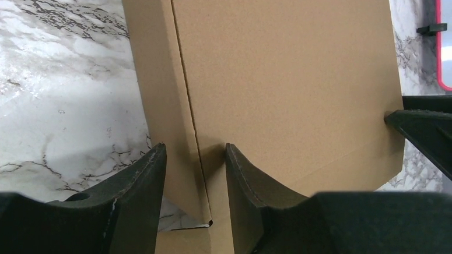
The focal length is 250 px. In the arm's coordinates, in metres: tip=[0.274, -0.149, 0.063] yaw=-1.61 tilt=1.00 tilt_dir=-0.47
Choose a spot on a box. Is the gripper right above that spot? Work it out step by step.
Box: at (265, 62)
Where the gripper would land: (194, 149)
Offset right in the picture ≈ 0.047 m
Offset up in the picture ≈ 0.055 m
Picture right, in the arm's axes = (cos(yaw), sin(yaw)) = (cos(-1.61), sin(-1.61)) = (-0.039, -0.999)
Picture up, in the arm's axes = (-sin(yaw), cos(yaw)) = (0.999, -0.039)
Move = offset right × picture right + offset up × picture up = 0.047 × (-0.039, -0.999) + 0.055 × (0.999, -0.039) = (0.053, -0.049) m
Goal = tip + move = (0.274, -0.149) + (0.053, -0.049) = (0.327, -0.198) m
Length of the move = √(0.053² + (-0.049)²) = 0.072 m
Lined up (within 0.02 m)? 0.072 ≥ 0.02, so no
